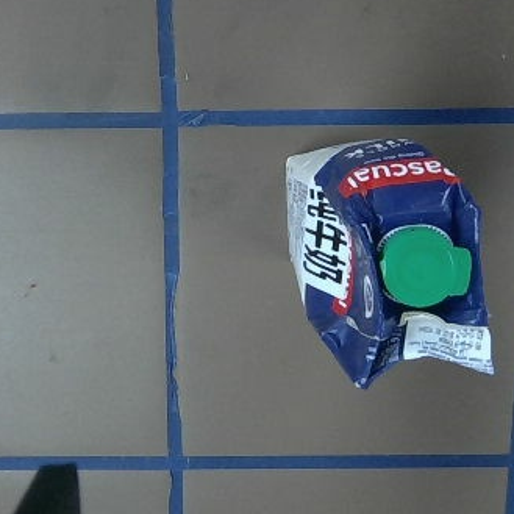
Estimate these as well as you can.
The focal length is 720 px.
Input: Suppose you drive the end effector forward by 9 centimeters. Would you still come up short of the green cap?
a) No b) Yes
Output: b
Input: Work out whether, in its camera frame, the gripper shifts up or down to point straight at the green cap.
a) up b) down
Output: a
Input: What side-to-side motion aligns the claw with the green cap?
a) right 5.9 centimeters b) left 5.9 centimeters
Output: a
